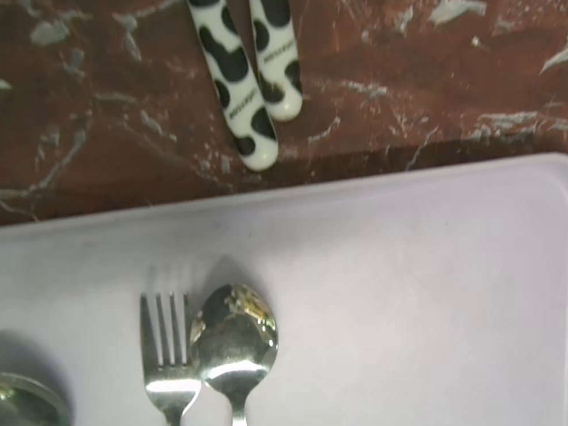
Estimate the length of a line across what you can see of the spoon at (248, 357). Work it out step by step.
True span ≈ 3.3 cm
Opposite edges: (199, 375), (277, 347)
Apparent span = √((277 − 199)² + (375 − 347)²) = 83 px
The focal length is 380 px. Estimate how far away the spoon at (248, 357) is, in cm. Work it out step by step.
Distance = focal length × true span ÷ apparent span = 380 × 3.3 ÷ 83 = 15.1 cm
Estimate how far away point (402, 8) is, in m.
0.156
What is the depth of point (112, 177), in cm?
14.9
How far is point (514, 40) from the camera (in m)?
0.167
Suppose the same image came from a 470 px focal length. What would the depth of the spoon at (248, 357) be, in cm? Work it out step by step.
Distance = focal length × true span ÷ apparent span = 470 × 3.3 ÷ 83 = 18.7 cm
